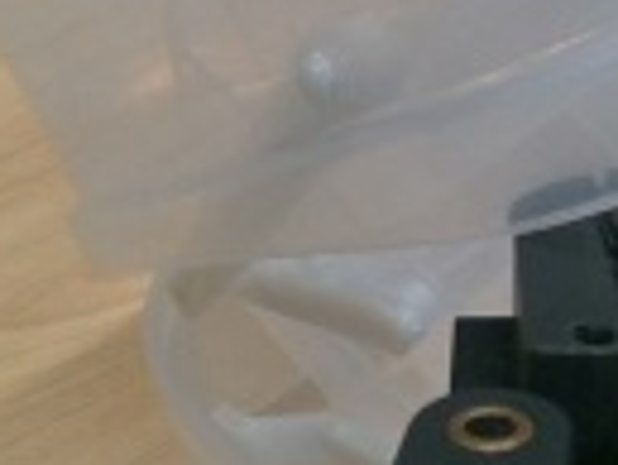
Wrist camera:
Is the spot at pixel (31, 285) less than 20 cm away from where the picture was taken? no
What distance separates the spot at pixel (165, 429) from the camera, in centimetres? 32.5
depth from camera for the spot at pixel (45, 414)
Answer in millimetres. 327
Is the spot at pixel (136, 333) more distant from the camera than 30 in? no
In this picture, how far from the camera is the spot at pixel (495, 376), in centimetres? 8.9
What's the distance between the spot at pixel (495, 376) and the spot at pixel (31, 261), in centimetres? 28.7
